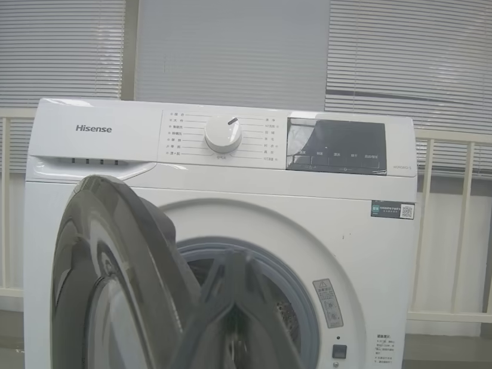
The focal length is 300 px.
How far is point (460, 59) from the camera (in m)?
1.182
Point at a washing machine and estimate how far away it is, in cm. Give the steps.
Pixel: (279, 184)
Opposite edges: (23, 262), (412, 270)
Size in the image = √((412 − 23)² + (270 − 262)²) = 389 px
True size ≈ 58.8 cm
Depth = focal length × true size / size in the image = 300 × 58.8 / 389 = 45.3 cm
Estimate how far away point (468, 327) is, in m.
1.323
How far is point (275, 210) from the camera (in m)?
0.443
